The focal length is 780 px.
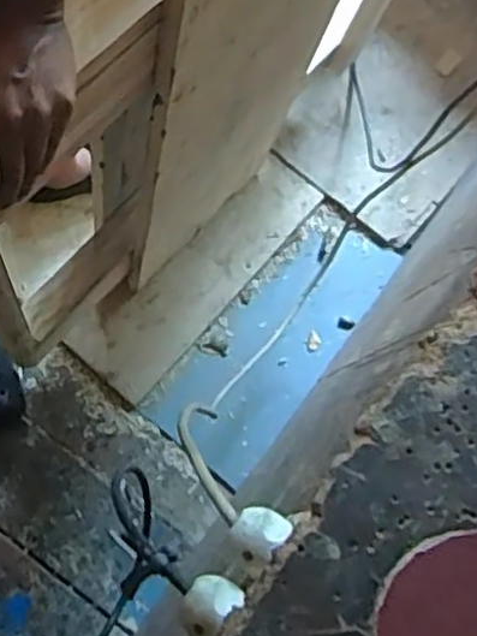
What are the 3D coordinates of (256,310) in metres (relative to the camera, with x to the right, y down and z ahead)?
(0.026, -0.014, 1.253)

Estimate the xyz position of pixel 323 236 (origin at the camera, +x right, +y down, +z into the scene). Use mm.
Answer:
(137, -136, 1305)

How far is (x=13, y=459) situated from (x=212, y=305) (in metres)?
0.378

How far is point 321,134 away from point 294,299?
0.299 m

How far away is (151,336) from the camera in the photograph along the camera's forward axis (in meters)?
1.206

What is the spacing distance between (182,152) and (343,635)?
514mm

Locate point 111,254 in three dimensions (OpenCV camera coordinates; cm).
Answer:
(-16.9, -8.5, 102.8)

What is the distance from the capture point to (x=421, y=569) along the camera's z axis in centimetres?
35.6

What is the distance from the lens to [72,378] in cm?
118.0

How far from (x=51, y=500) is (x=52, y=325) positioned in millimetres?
279

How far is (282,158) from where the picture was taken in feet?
4.342

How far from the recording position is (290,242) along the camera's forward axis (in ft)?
4.265

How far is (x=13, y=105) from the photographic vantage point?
0.439 meters

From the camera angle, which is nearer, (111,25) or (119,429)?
(111,25)

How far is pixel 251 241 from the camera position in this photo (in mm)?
1281

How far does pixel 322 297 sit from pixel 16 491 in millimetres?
552

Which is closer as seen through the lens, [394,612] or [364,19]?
[394,612]

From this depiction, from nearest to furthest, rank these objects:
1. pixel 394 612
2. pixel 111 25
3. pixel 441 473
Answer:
pixel 394 612 < pixel 441 473 < pixel 111 25

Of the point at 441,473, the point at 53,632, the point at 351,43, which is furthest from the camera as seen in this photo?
the point at 351,43

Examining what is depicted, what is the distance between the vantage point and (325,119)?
134.4 centimetres

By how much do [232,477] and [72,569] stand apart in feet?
0.854

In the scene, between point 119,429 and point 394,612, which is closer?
point 394,612

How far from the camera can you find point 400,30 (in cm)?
140.8
